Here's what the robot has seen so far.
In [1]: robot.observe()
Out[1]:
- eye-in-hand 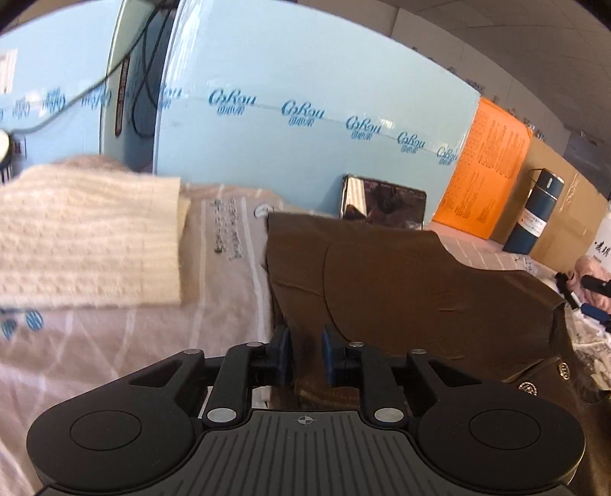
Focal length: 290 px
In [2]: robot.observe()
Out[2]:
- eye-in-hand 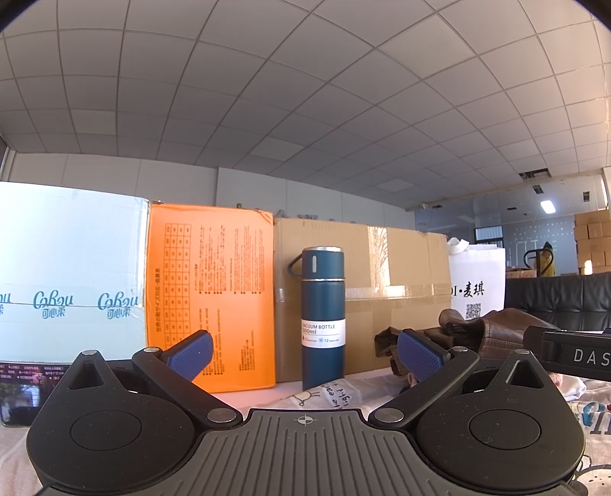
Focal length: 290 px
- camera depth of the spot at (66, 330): 23.2 centimetres.
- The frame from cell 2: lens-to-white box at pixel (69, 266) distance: 24.3 centimetres.
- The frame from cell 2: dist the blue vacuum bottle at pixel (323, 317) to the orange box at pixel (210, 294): 16.7 centimetres.
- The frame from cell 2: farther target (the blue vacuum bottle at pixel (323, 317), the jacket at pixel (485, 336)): The blue vacuum bottle.
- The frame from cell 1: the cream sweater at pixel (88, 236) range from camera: 17.6 centimetres.
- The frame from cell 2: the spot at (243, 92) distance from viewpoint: 223.4 centimetres.
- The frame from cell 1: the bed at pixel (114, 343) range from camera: 14.2 centimetres.
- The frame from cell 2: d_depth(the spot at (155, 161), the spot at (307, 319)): 299.0 centimetres.
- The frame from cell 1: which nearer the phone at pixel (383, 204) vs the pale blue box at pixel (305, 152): The pale blue box.
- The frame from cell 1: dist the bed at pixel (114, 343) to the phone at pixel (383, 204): 37.1 centimetres.
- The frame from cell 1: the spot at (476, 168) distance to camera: 47.4 centimetres.
